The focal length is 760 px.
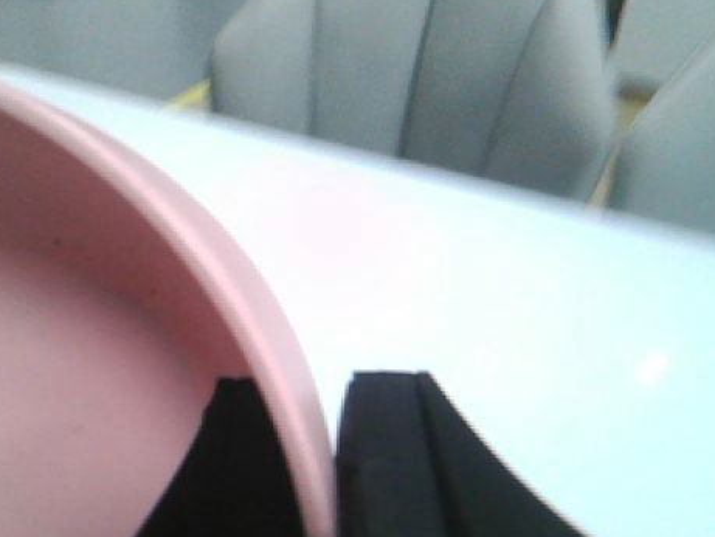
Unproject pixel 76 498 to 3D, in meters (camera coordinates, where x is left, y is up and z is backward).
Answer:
(0.056, -0.045, -0.151)

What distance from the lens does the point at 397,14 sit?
0.95 m

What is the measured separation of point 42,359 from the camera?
0.486 feet

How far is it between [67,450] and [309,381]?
6.9 centimetres

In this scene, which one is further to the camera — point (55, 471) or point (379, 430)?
point (55, 471)

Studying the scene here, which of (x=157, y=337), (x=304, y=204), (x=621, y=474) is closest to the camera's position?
(x=157, y=337)

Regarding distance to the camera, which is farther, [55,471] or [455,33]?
[455,33]

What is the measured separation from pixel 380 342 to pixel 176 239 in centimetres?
41.3

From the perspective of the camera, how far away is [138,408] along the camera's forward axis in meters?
0.15

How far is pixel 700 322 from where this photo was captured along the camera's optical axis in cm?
54.7

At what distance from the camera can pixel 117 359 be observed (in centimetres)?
14.7

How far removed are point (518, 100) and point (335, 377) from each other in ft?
1.73

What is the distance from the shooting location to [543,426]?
1.476 ft

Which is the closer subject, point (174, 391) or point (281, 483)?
point (281, 483)

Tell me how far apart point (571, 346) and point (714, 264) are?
0.17 metres

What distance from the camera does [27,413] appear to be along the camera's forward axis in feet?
0.49

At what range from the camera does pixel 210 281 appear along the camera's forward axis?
88 mm

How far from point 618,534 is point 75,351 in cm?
32.6

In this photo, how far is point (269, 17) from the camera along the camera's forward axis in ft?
3.02

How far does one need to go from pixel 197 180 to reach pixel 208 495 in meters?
0.58

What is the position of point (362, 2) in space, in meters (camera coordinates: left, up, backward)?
(-0.006, 0.333, -0.943)

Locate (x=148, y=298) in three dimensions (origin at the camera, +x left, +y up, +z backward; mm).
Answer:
(39, -6, -140)

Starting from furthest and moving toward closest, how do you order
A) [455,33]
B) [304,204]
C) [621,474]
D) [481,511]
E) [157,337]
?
[455,33] > [304,204] > [621,474] > [157,337] > [481,511]
